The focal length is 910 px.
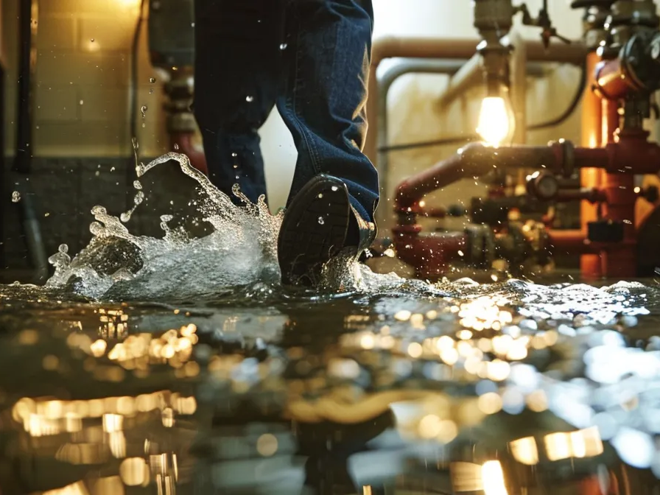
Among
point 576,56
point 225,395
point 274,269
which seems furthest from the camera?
point 576,56

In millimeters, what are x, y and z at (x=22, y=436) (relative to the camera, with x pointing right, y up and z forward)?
(-138, -86, 435)

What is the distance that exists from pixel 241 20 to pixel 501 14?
1371 mm

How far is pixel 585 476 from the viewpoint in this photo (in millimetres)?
350

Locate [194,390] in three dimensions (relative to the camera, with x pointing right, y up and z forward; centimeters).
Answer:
(-8, -8, 53)

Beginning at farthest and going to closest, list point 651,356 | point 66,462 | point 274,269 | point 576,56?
point 576,56 → point 274,269 → point 651,356 → point 66,462

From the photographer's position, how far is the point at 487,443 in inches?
16.0

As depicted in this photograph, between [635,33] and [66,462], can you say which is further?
[635,33]

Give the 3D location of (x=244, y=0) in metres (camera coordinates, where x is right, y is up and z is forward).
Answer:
(-0.16, 0.47, 1.76)

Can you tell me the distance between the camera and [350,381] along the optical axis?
561 mm

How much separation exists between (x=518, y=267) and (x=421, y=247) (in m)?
0.31

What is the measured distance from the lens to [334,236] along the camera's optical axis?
4.04ft

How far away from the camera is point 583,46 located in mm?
3447

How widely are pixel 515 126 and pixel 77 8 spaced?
1814mm

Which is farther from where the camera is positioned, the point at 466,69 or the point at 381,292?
the point at 466,69

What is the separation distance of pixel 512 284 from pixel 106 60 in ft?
9.16

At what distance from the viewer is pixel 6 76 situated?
3.71 metres

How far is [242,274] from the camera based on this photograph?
1483 millimetres

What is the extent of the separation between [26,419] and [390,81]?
393 centimetres

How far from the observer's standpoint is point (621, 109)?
244 cm

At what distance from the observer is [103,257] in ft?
5.71

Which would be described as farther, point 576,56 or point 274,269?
point 576,56

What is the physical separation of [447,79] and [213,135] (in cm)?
267
